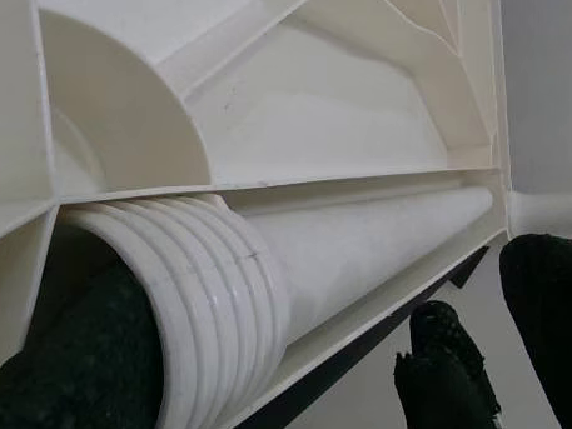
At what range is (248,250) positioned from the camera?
85 mm

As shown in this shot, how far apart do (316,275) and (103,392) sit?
68 millimetres

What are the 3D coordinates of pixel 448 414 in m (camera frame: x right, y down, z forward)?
(0.060, 0.074, 0.185)

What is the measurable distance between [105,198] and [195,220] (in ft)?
0.046

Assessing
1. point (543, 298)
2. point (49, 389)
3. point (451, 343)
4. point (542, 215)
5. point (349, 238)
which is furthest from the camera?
point (542, 215)

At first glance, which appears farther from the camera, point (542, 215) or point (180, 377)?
point (542, 215)

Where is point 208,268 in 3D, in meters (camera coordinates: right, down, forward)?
(-0.012, 0.008, 0.076)

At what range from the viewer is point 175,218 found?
0.263 feet

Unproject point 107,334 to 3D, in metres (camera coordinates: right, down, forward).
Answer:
(-0.022, 0.015, 0.064)

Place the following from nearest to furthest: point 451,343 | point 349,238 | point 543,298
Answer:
point 543,298 < point 349,238 < point 451,343

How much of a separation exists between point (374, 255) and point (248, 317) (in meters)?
0.094

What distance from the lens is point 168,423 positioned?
0.240 feet

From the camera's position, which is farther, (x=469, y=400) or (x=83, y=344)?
(x=469, y=400)

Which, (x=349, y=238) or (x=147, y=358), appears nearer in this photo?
(x=147, y=358)

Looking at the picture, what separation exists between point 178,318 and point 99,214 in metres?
0.019

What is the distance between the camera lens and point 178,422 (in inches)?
2.92

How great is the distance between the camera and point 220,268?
0.078 meters

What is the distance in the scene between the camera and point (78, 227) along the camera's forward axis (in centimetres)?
7.5

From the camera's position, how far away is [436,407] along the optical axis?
187 millimetres

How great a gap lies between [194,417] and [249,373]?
0.038 ft

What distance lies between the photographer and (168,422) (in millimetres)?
73

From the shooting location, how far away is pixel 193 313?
72 mm

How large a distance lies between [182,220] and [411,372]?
14.5cm
